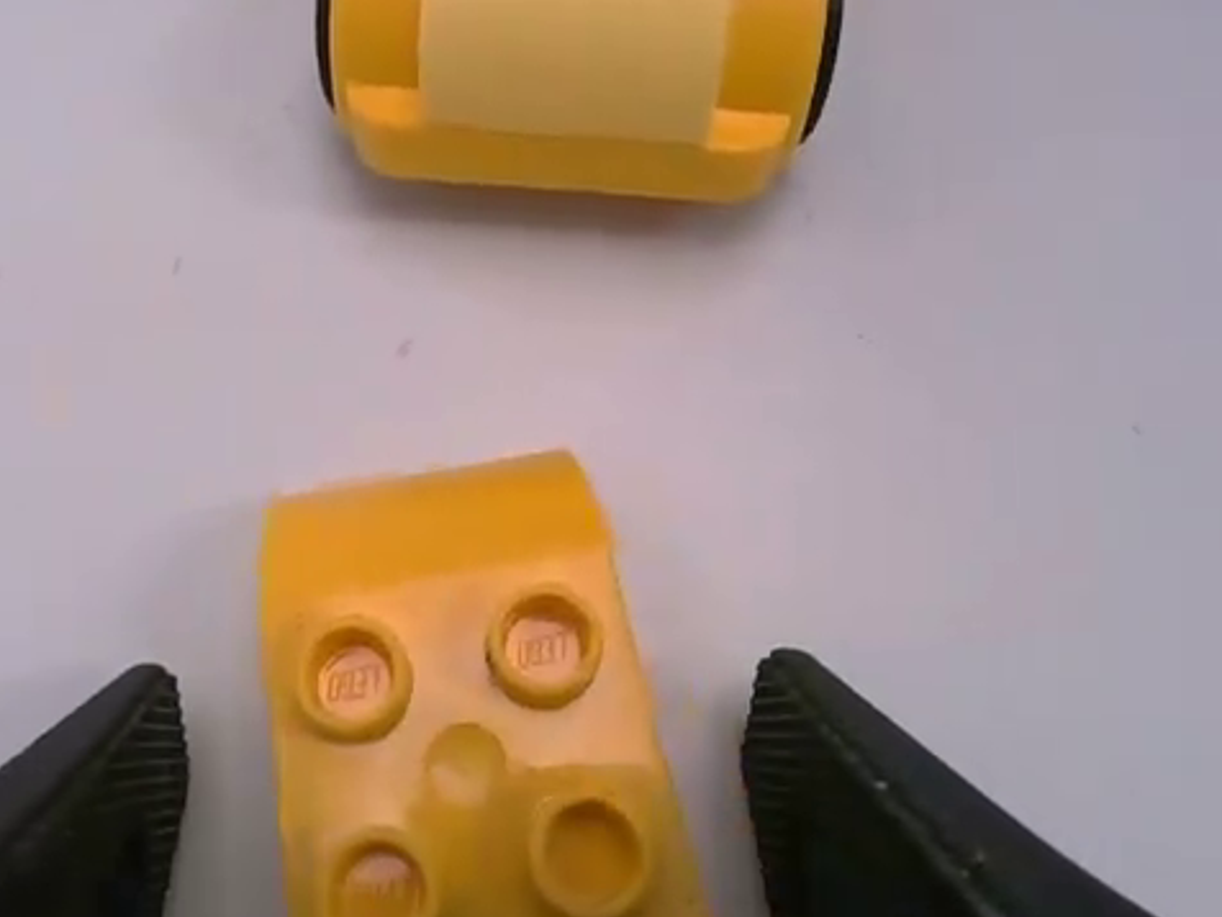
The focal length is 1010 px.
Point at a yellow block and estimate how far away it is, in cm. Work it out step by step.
Pixel: (478, 807)
Endpoints: (275, 741), (651, 705)
Span in pixels = √((651 − 275)² + (741 − 705)²) = 378 px
Real span ≈ 3.0 cm
Distance = focal length × real span ÷ span in pixels = 1010 × 3.0 ÷ 378 = 8.0 cm
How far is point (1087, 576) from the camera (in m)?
0.107
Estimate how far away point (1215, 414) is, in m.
0.116
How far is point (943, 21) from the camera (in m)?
0.146
